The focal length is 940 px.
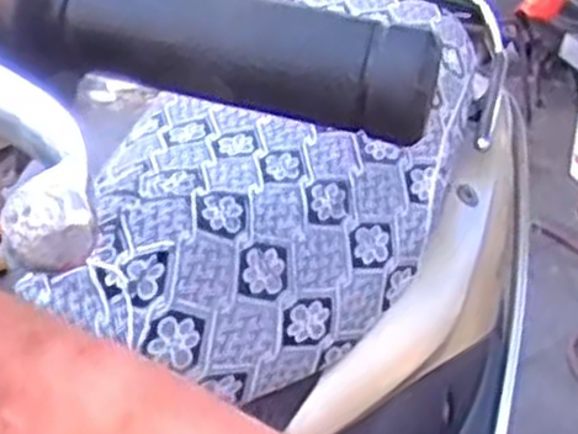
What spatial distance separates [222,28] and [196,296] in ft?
1.677

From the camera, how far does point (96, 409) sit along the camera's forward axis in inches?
12.02

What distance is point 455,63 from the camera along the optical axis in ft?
3.524

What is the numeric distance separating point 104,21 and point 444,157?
2.469ft

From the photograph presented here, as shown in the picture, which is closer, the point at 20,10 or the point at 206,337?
the point at 20,10

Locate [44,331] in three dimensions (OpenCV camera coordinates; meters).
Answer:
(-0.081, 0.037, 0.312)

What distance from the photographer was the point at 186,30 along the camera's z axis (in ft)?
0.818

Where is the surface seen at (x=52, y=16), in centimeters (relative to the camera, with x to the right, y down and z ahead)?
(-6.5, -5.5, 25.2)

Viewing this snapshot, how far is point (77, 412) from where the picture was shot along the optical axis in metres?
0.305

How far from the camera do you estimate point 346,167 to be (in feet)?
2.928

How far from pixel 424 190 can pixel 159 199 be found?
11.20 inches

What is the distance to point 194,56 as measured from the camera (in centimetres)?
25.0

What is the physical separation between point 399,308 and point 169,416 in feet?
2.342

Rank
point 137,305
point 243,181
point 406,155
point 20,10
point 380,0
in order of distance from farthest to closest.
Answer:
point 380,0 > point 406,155 > point 243,181 > point 137,305 > point 20,10

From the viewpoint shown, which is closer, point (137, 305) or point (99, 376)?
point (99, 376)

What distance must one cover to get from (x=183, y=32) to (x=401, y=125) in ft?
0.208

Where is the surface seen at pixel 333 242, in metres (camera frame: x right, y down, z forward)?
(0.039, 0.022, 0.839)

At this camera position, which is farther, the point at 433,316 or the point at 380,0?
the point at 380,0

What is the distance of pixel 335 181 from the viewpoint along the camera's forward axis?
34.46 inches

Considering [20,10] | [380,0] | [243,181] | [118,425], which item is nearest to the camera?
[20,10]

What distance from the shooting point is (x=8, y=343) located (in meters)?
0.304

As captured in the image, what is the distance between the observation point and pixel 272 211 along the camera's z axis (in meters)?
0.818

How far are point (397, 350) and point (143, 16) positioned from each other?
0.785 meters
